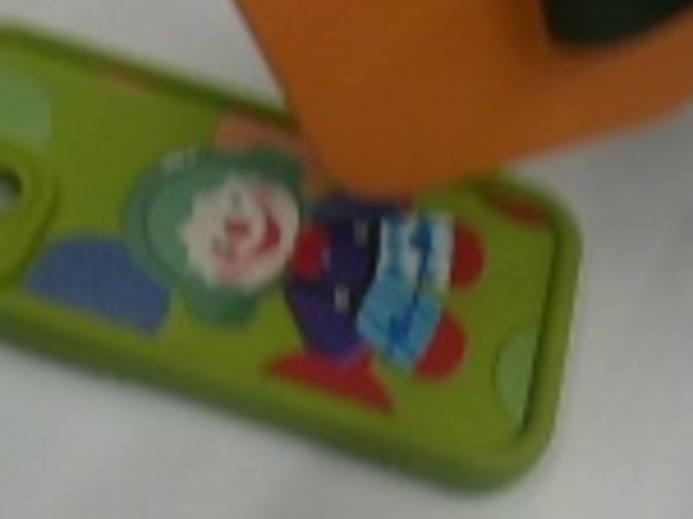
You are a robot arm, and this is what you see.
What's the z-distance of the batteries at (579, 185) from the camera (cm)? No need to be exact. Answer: no batteries visible
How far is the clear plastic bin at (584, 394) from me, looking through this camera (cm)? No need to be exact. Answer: no clear plastic bin visible
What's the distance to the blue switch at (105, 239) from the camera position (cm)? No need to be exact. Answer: not in view
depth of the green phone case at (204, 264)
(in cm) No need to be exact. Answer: roughly 20 cm
